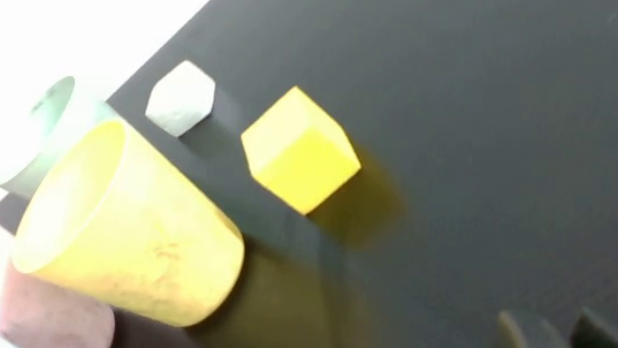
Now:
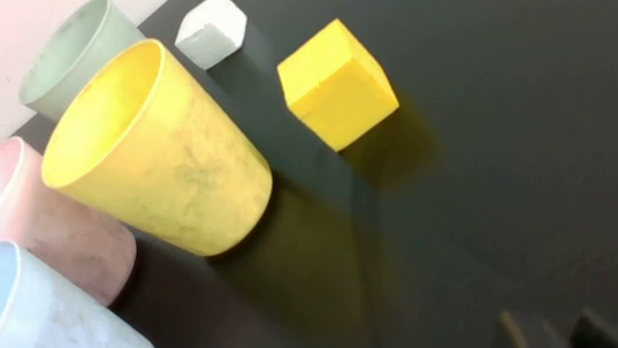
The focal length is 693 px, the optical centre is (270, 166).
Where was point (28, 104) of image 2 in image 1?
[1, 185]
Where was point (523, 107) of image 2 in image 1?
[475, 164]
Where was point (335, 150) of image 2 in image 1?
[302, 213]
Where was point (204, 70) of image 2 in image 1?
[175, 137]
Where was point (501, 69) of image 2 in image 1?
[453, 128]
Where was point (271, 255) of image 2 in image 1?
[245, 322]
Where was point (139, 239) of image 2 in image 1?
[117, 311]
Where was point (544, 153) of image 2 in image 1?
[497, 209]
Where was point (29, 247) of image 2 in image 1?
[4, 330]
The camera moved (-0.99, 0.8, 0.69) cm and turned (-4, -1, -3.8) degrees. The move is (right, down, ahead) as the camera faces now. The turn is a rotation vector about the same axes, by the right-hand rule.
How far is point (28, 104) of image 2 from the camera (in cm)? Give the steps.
Same point in image 1: (1, 185)
Lens distortion: small
With the camera's turn undone = (1, 185) rotated by (4, 1, 3.8) degrees = (15, 119)
Parallax in y = 119 - 104 = 15 px
Pixels from centre = 119 - 166 = -47 px
Depth = (focal length * move down - pixels from centre * move ahead) / parallax = (693 * 0.8 - (-47) * 0.69) / 15 = (554.4 - (-32.43)) / 15 = 586.83 / 15 = 39.1 cm
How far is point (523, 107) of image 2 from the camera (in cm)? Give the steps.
Same point in image 1: (475, 164)
Lens distortion: small
With the camera's turn undone = (475, 164) rotated by (4, 1, 3.8) degrees = (490, 130)
Parallax in x = 490 - 523 = -33 px
Pixels from centre = 490 - 270 = 220 px
Depth = (focal length * move right - pixels from centre * move ahead) / parallax = (693 * (-0.99) - 220 * 0.69) / (-33) = (-686.07 - 151.8) / (-33) = -837.87 / (-33) = 25.4 cm
